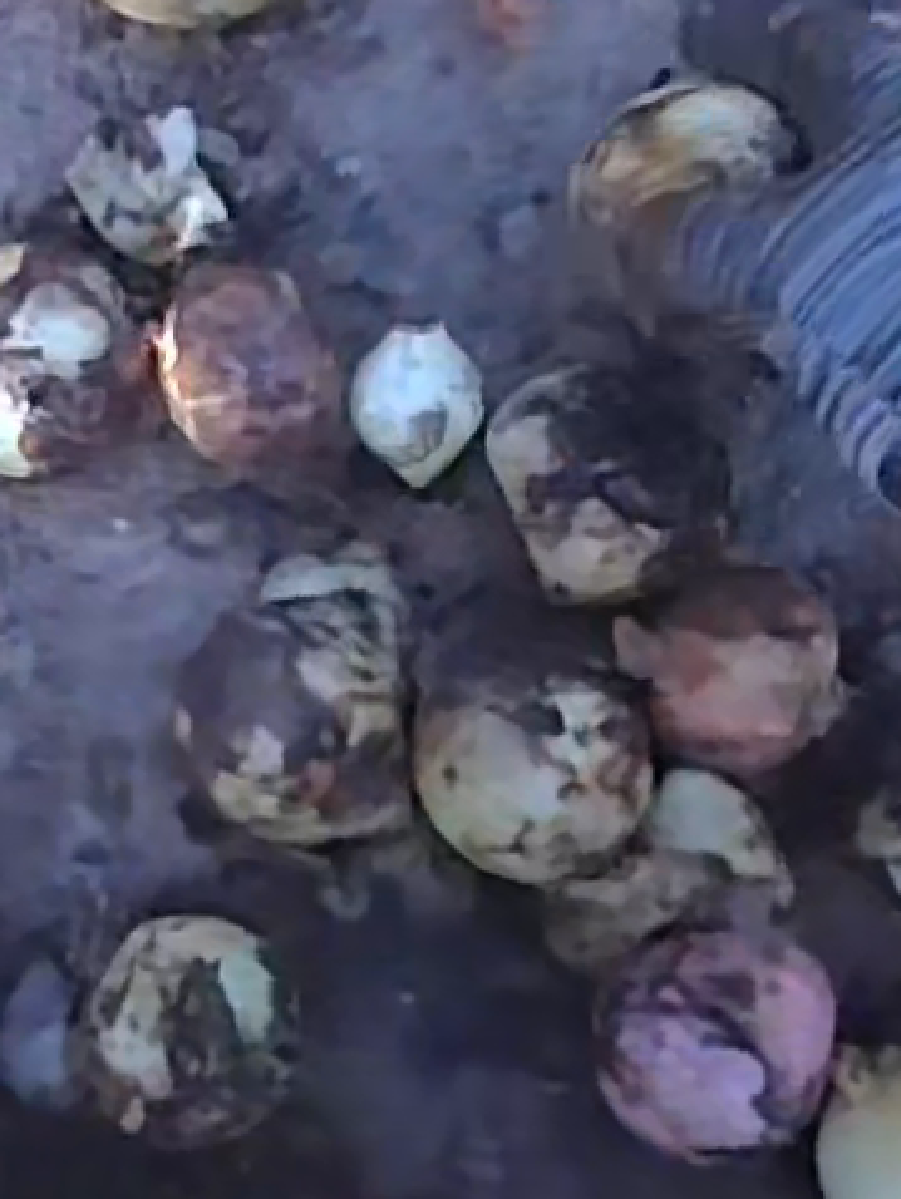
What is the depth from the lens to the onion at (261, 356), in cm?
44.3
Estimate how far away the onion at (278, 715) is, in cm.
43.9
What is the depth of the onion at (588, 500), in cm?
45.3
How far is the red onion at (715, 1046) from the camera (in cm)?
44.0
